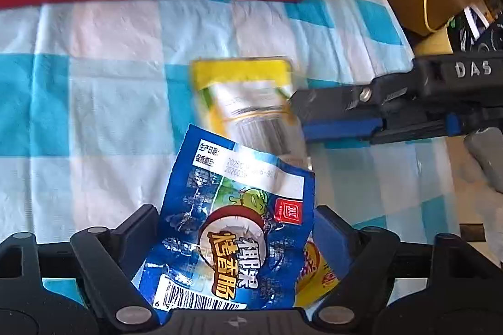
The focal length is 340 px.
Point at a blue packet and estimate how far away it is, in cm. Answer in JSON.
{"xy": [237, 211], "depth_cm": 14.4}
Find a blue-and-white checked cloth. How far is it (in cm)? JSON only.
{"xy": [45, 120], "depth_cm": 14.5}
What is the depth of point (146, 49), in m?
0.189
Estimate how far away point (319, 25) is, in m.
0.283
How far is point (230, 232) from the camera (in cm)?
14.0
